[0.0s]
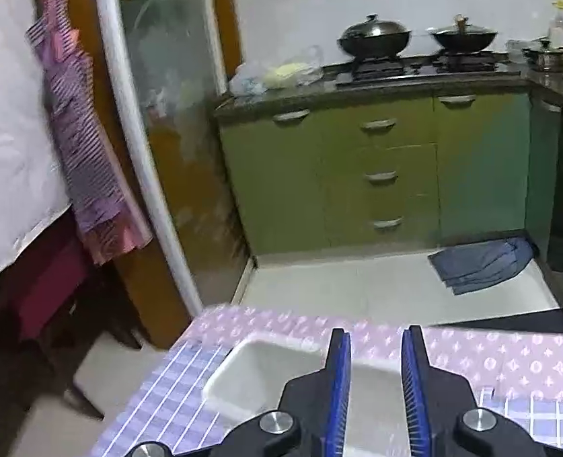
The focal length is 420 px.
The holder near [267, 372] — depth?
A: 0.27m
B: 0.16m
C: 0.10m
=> A
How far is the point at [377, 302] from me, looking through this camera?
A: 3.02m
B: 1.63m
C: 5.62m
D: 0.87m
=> B
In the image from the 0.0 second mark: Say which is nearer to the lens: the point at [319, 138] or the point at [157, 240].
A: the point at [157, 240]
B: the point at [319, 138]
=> A
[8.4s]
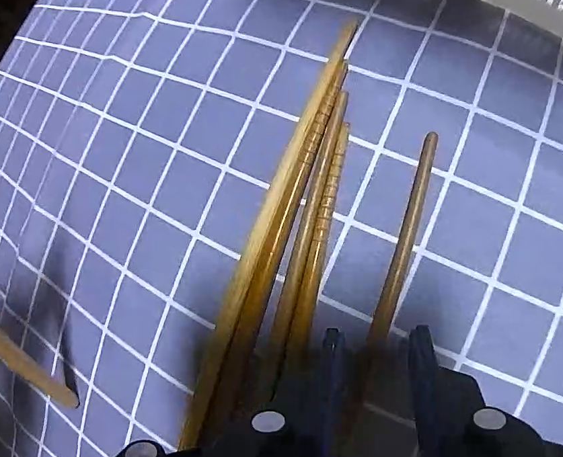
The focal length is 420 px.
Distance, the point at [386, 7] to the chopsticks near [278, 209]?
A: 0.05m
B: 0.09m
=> B
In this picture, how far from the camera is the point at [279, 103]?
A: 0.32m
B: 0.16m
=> B
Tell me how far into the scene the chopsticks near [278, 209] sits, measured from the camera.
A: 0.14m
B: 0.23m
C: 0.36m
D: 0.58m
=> A
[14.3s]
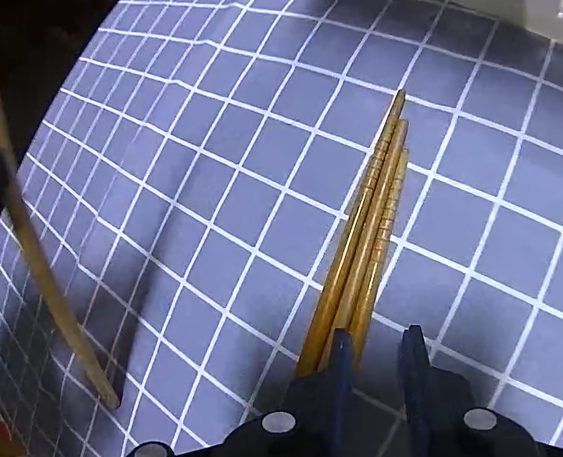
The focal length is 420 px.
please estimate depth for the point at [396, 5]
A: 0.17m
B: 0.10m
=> A
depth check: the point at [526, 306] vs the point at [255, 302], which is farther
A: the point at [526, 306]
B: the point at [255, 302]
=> B
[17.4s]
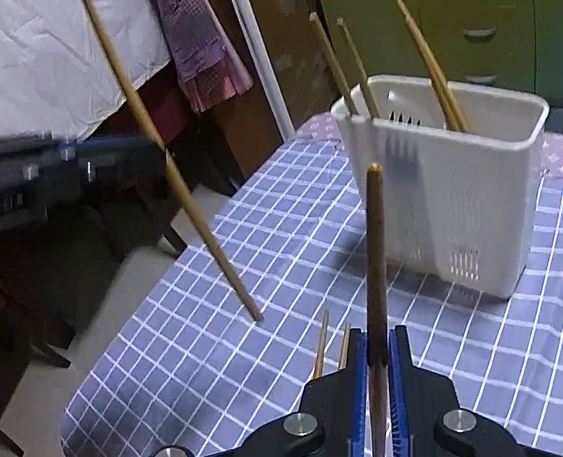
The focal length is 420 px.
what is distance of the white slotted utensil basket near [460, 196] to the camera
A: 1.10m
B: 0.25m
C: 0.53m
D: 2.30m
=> B
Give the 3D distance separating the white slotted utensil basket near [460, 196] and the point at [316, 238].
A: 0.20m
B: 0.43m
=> A
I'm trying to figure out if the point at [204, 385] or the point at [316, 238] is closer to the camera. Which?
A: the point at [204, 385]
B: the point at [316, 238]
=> A
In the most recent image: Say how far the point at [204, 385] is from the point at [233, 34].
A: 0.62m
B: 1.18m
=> B
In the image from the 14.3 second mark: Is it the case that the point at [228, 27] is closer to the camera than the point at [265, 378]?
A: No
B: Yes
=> A
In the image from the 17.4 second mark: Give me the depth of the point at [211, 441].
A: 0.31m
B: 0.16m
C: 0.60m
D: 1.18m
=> A
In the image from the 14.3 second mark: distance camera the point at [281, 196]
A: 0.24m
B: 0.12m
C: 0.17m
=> C
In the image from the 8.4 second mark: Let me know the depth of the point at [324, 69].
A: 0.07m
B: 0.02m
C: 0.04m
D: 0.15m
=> D
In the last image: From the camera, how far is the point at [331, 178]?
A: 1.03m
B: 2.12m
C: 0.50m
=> C
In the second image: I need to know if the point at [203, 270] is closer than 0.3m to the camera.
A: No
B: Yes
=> B
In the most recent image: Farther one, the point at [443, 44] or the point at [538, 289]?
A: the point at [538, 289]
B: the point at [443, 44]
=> B
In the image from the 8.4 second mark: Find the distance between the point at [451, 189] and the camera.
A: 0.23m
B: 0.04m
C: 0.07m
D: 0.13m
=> D
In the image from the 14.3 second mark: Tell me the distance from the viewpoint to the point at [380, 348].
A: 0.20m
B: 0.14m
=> B
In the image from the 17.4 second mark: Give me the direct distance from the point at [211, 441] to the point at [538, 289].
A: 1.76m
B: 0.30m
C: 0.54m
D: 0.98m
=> B
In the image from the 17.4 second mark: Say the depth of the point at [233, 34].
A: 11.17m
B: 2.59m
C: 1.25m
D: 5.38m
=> C
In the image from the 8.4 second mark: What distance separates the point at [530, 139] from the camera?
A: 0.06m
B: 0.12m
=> B
